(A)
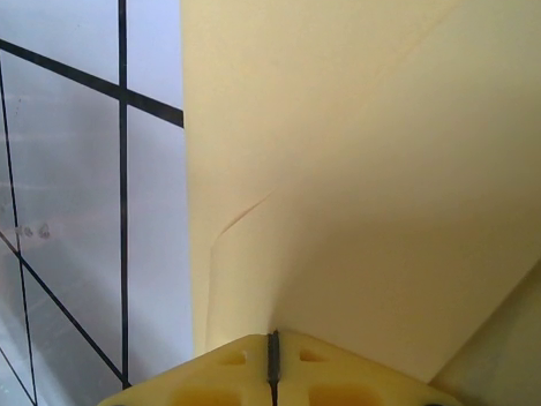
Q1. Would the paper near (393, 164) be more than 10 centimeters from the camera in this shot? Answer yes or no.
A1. no

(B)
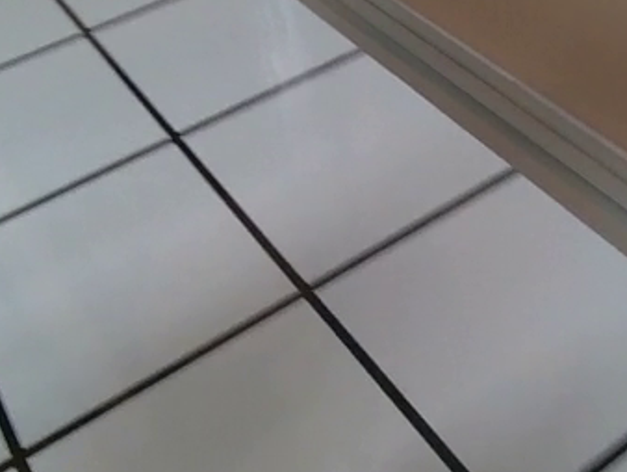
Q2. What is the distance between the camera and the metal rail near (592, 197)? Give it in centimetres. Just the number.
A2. 25.8

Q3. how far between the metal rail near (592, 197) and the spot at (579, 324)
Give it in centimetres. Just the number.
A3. 5.5

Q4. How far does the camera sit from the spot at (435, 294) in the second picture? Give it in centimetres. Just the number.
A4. 23.9

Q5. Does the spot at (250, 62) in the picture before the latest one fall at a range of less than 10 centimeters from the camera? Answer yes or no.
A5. yes

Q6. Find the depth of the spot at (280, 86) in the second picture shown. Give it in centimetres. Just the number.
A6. 32.5

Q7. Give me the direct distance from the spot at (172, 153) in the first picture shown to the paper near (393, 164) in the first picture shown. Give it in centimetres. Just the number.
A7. 5.9

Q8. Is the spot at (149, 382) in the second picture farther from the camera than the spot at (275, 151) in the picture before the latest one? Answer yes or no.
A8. yes

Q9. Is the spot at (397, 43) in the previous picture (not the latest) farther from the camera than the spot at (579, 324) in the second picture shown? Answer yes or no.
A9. no

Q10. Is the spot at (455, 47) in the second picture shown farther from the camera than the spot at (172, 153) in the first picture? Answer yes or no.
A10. yes

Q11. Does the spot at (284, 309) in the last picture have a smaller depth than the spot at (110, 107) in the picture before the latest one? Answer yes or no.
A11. no

